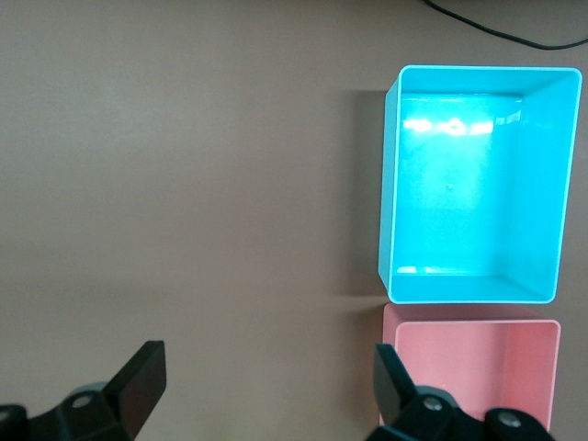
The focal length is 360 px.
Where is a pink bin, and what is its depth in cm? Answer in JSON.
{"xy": [491, 354], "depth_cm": 61.6}
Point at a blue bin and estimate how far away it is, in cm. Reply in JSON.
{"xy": [479, 138], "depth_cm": 56.5}
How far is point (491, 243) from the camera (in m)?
0.589
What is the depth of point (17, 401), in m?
0.615
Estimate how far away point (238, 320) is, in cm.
60.1
